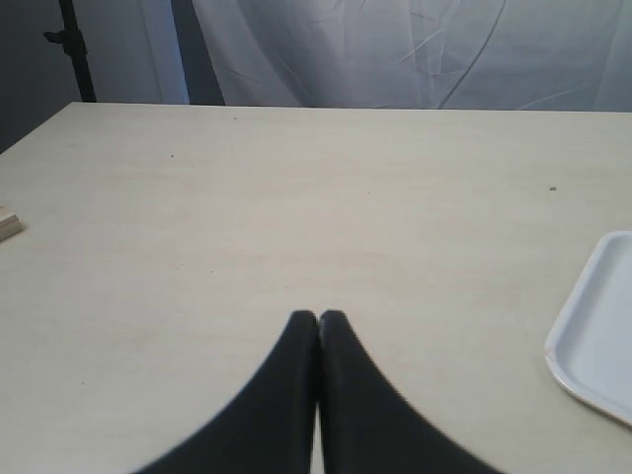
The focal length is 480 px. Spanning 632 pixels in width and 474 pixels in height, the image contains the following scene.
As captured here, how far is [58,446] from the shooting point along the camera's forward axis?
27.1 cm

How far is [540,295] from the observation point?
14.13 inches

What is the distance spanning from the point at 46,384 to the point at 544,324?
0.327 metres

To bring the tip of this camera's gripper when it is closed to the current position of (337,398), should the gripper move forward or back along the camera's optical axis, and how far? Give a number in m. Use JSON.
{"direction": "back", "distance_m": 0.041}

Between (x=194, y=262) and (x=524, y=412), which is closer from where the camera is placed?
(x=524, y=412)

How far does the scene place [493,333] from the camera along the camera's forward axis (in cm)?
33.1

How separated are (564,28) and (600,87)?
0.112 metres

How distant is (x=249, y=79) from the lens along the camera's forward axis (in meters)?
0.873

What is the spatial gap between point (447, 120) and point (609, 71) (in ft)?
1.015

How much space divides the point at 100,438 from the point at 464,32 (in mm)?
699

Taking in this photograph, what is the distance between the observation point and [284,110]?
659 mm

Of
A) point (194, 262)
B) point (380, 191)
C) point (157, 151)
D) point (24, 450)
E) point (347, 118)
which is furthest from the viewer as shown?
point (347, 118)

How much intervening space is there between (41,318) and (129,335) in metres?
0.070

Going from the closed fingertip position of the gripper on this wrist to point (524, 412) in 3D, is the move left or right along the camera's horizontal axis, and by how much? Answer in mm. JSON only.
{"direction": "right", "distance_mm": 119}

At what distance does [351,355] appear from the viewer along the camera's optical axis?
93mm

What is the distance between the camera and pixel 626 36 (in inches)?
27.69

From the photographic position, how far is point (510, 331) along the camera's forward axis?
0.332 m

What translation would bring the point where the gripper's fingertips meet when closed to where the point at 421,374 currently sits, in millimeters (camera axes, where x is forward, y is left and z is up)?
(185, -65, -68)

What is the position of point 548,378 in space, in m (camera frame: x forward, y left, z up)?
(0.301, -0.143, -0.100)

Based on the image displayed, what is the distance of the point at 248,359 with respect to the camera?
12.46 inches

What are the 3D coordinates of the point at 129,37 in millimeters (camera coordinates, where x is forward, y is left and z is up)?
(941, 354, 341)

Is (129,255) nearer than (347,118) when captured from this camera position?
Yes

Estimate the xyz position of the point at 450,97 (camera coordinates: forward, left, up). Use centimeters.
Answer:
(78.7, -22.0, 19.0)

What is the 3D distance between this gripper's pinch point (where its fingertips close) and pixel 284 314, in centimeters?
23.3

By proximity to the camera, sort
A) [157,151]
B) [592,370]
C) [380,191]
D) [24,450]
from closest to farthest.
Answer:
[24,450]
[592,370]
[380,191]
[157,151]

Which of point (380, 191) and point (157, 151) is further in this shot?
point (157, 151)

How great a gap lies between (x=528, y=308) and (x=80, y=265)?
347 millimetres
